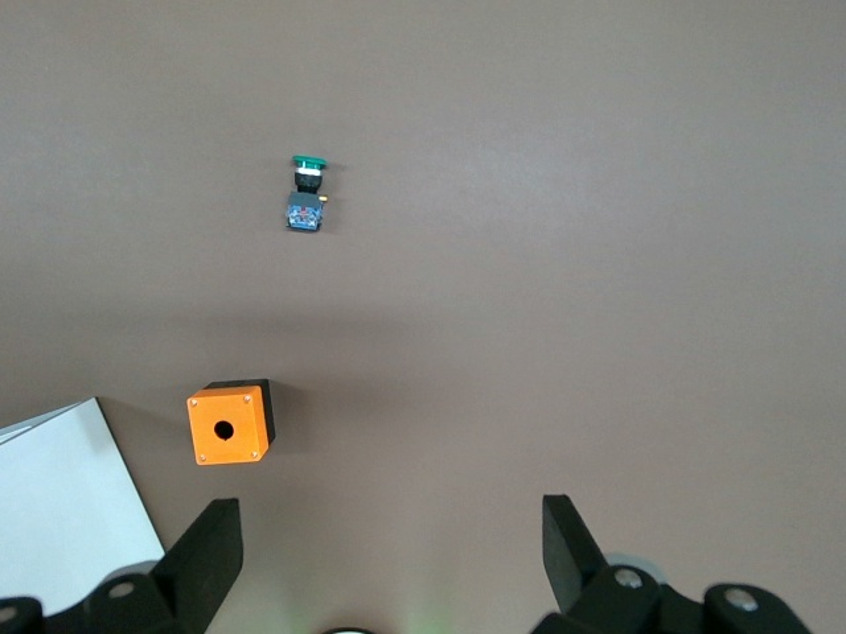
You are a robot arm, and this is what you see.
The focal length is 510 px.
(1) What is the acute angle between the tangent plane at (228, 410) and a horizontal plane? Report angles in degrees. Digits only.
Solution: 2
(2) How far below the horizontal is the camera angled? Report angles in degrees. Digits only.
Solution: 80
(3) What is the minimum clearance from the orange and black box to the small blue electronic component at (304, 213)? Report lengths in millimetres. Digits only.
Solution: 177
